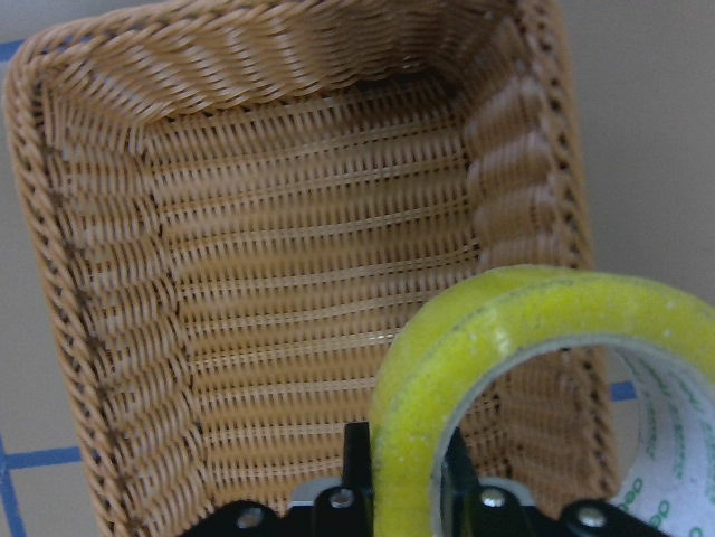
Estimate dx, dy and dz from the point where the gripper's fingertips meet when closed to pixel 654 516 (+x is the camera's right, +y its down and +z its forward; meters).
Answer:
(0.085, 0.024, 0.011)

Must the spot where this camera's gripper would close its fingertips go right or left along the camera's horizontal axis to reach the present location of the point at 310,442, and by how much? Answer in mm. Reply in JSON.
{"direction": "left", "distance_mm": 41}

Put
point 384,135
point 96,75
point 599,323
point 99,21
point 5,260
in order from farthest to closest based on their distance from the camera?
1. point 5,260
2. point 384,135
3. point 96,75
4. point 99,21
5. point 599,323

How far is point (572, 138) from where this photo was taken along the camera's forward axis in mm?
208

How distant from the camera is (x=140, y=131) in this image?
0.279m

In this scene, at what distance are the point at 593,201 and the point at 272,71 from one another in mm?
182

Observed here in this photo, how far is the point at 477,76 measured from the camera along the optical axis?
0.824 feet

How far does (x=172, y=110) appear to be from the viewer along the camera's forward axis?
27.4cm

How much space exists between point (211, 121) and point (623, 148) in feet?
0.729

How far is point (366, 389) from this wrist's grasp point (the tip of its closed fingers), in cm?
13.2

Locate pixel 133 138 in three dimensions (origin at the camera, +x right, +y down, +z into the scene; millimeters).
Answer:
(-121, -71, 277)

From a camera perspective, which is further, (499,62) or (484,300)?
(499,62)

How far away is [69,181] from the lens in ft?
0.784

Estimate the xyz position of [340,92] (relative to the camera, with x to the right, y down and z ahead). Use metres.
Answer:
(-0.011, -0.095, 0.277)

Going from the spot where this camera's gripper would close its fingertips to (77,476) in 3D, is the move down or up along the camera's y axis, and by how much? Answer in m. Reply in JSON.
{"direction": "down", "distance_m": 0.067}

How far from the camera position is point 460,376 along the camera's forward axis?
13.1 centimetres

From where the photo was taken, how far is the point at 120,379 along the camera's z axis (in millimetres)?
251

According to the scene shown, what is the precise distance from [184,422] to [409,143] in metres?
0.196

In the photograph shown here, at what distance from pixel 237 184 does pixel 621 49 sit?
0.217 metres

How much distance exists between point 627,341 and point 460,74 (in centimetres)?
17.6

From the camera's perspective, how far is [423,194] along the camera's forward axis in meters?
0.280

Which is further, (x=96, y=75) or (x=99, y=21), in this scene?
(x=96, y=75)

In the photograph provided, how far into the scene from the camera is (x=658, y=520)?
0.555ft

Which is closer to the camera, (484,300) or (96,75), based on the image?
(484,300)

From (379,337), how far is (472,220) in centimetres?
8.2

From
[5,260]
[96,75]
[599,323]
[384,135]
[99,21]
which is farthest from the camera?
[5,260]

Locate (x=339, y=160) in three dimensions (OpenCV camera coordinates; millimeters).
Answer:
(-12, -59, 279)
